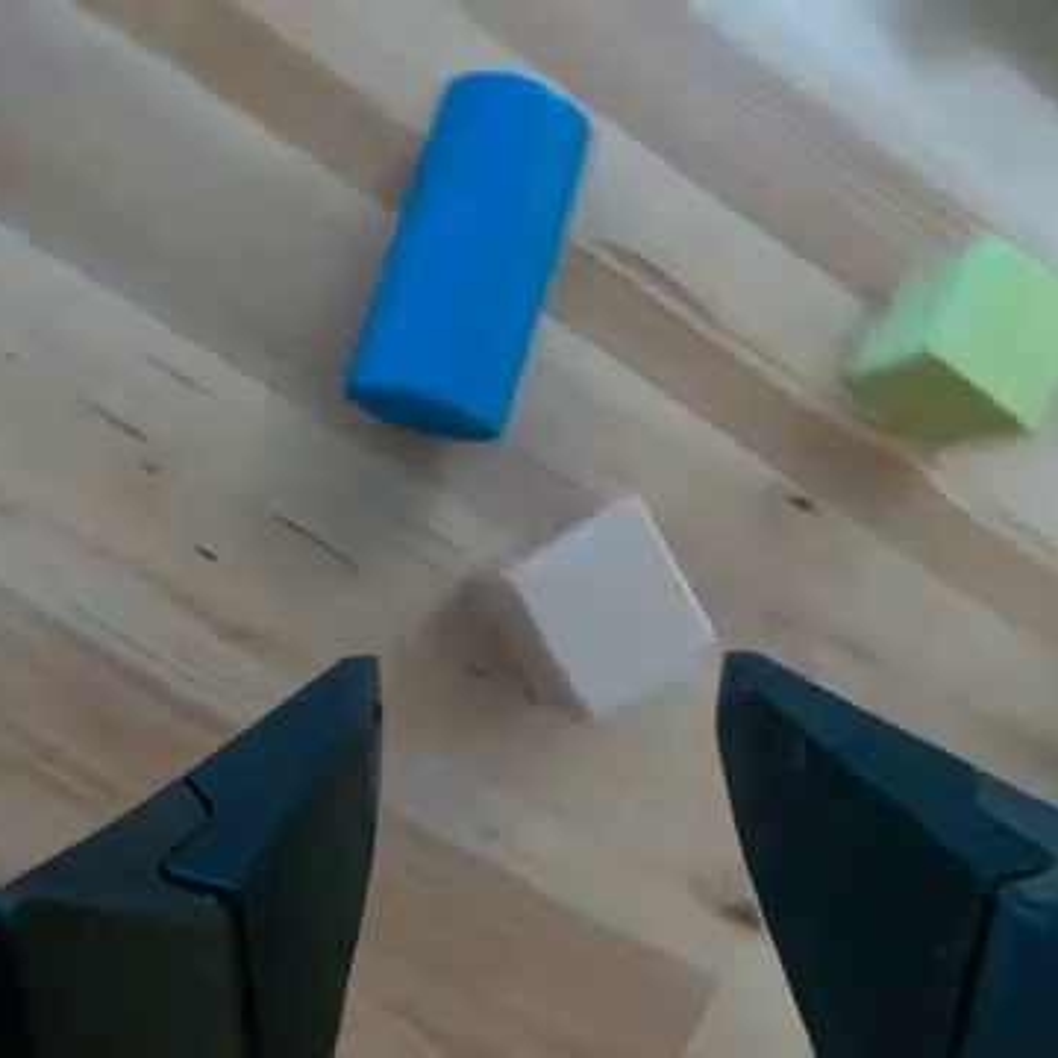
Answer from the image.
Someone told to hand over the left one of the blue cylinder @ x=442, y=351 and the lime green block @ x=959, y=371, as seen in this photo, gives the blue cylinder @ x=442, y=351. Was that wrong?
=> no
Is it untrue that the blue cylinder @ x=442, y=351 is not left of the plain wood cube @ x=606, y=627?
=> yes
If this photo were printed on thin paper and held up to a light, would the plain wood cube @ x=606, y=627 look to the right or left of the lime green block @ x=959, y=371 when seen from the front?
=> left
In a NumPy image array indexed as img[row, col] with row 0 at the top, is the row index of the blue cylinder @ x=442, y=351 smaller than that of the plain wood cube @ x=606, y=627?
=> yes
